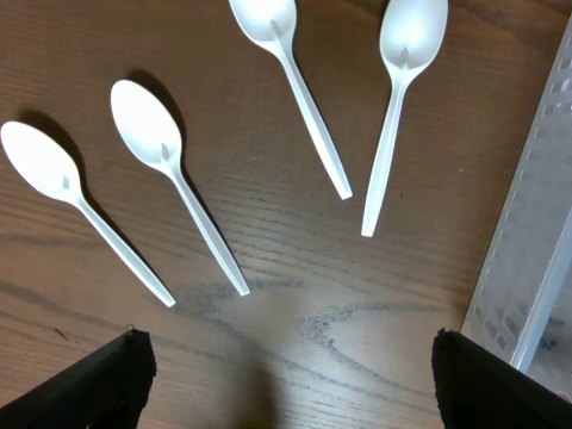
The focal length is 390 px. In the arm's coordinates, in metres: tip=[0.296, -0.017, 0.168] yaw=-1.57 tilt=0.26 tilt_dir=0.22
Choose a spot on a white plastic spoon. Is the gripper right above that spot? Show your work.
White plastic spoon: at (42, 161)
Where the gripper would land: (300, 211)
Offset right in the image ≈ -0.180 m
Offset up in the image ≈ 0.032 m
Image right, in the arm's axes = (cos(yaw), sin(yaw)) = (cos(-1.57), sin(-1.57)) = (0.001, -1.000)
Image up, in the arm's axes = (-sin(yaw), cos(yaw)) = (1.000, 0.001)
Move = offset right × image right + offset up × image up = -0.180 × (0.001, -1.000) + 0.032 × (1.000, 0.001) = (0.032, 0.180) m
Target = tip + move = (0.296, -0.017) + (0.032, 0.180) = (0.328, 0.163) m
Length of the move = √(0.032² + 0.180²) = 0.183 m
Lined up (within 0.02 m)? 0.183 ≥ 0.02, so no
